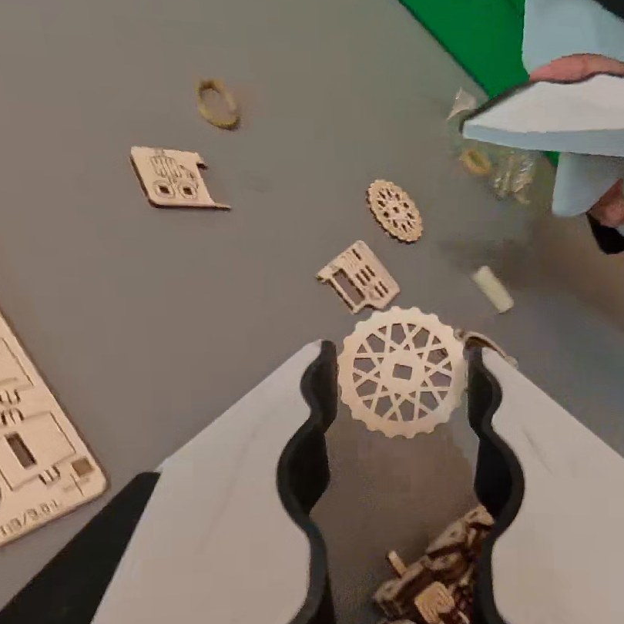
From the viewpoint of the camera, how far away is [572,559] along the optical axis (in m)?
0.071

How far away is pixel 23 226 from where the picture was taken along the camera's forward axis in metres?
0.198

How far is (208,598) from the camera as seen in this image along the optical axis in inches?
2.86

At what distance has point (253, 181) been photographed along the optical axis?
264mm

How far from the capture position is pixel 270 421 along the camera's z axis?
0.106 metres

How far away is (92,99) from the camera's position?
9.32 inches

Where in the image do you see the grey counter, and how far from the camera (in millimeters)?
[10, 5], 237 millimeters

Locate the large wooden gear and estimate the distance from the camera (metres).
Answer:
(400, 371), 0.154 metres

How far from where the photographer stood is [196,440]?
102 millimetres

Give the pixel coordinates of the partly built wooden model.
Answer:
(431, 621)
